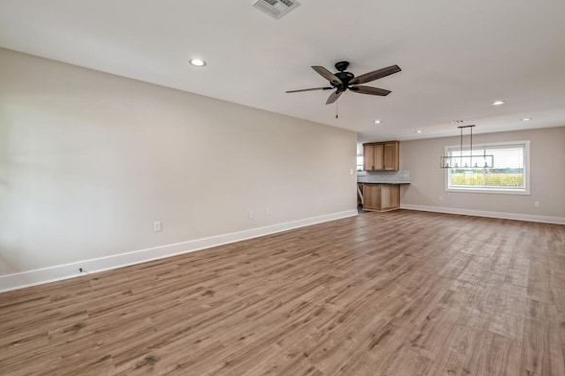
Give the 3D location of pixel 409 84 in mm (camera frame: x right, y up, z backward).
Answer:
(1695, 1384, -3261)

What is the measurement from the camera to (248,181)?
4.36 meters

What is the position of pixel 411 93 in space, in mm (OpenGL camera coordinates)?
(1910, 1397, -3595)

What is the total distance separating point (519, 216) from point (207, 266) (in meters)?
7.75

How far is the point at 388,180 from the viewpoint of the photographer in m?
8.45

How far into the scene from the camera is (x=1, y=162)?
2380 mm

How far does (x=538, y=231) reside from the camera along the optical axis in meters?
5.04

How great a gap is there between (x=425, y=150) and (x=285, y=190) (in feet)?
17.8

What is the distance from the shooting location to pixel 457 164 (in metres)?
7.20

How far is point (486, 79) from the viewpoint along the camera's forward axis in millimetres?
3059

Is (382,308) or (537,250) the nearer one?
(382,308)

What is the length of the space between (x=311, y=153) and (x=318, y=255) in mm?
2723

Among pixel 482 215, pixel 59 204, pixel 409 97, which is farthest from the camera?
pixel 482 215

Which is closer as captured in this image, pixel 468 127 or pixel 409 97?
pixel 409 97

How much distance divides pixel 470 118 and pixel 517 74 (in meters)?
2.40

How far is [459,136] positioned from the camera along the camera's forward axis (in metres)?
7.09

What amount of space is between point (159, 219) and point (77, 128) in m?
1.43

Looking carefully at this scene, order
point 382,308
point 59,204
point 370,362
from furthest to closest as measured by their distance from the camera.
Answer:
point 59,204 → point 382,308 → point 370,362

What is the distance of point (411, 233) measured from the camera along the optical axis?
4808 mm

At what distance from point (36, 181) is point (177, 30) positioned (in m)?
2.18

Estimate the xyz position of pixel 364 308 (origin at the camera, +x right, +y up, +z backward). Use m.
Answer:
(0.70, -1.04, -2.12)

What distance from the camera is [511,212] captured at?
644 centimetres

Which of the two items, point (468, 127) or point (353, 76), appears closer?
point (353, 76)
